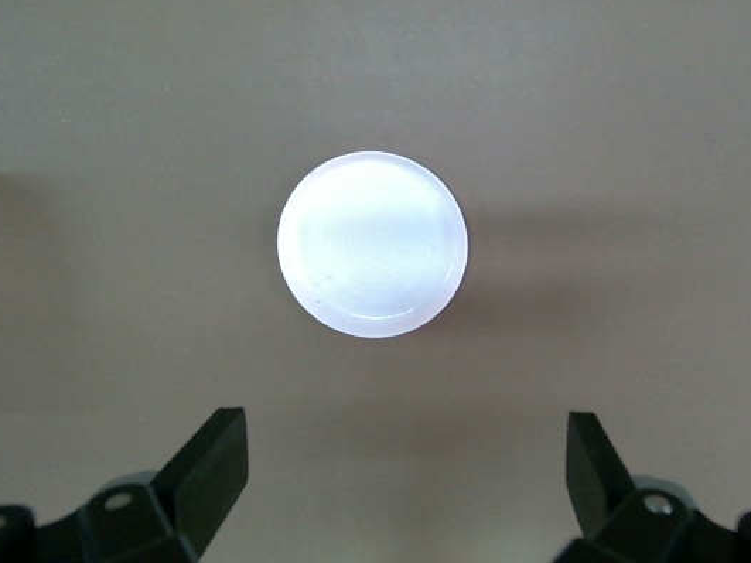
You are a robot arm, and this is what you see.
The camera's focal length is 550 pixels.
Measured along the approach axis, the fingertips are short of the white plate @ 374,241 by 38.6 cm.
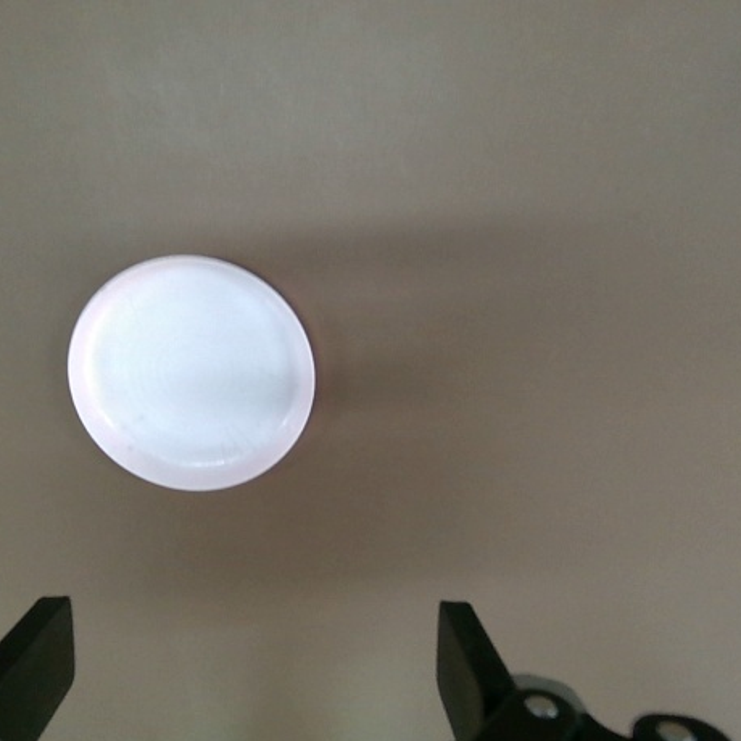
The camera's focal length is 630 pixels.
Measured along the approach axis, the fingertips are short of the white plate @ 192,371 by 32.6 cm.
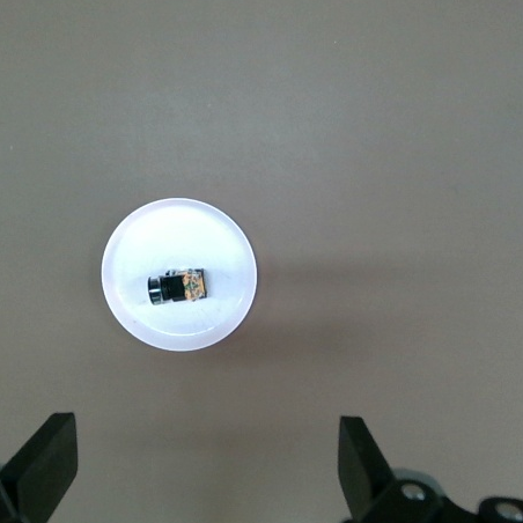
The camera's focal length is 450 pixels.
Measured along the approach axis, the fingertips are short of the white plate @ 170,234 by 38.8 cm.
